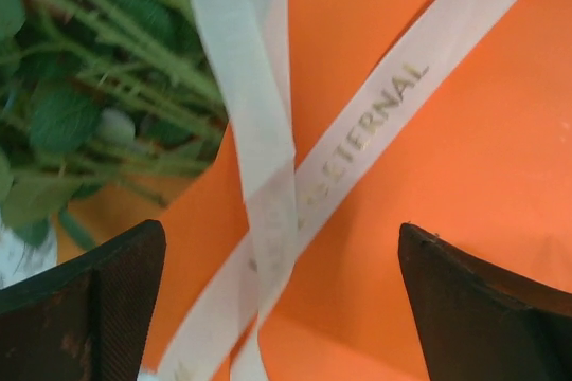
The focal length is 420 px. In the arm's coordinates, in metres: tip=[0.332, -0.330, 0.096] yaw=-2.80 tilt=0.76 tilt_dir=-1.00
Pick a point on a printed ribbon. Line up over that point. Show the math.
Printed ribbon: pixel (463, 14)
Where the gripper would land: (295, 213)
Gap right in the picture: about 0.065 m
Gap up in the picture: about 0.081 m
Picture right, in the arm's axes = (cos(yaw), sin(yaw)) = (cos(-2.80), sin(-2.80)) = (-0.942, -0.335)
Picture up, in the arm's axes = (-sin(yaw), cos(yaw)) = (0.335, -0.942)
Move = gap right * picture right + gap up * picture up = 0.065 * (-0.942, -0.335) + 0.081 * (0.335, -0.942) = (-0.034, -0.098) m
Goal = tip + move = (0.332, -0.330) + (-0.034, -0.098) = (0.298, -0.428) m
Distance to move = sqrt((-0.034)^2 + (-0.098)^2) = 0.104 m
Lined up before the move (within 0.02 m)? 0.104 >= 0.02, so no
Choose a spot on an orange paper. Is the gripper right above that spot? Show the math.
Orange paper: pixel (505, 166)
Where the gripper would land: (295, 213)
Gap right in the picture: about 0.086 m
Gap up in the picture: about 0.020 m
Picture right, in the arm's axes = (cos(yaw), sin(yaw)) = (cos(-2.80), sin(-2.80)) = (-0.942, -0.335)
Picture up, in the arm's axes = (-sin(yaw), cos(yaw)) = (0.335, -0.942)
Move = gap right * picture right + gap up * picture up = 0.086 * (-0.942, -0.335) + 0.020 * (0.335, -0.942) = (-0.074, -0.048) m
Goal = tip + move = (0.332, -0.330) + (-0.074, -0.048) = (0.258, -0.378) m
Distance to move = sqrt((-0.074)^2 + (-0.048)^2) = 0.088 m
Lined up (within 0.02 m)? 0.088 >= 0.02, so no
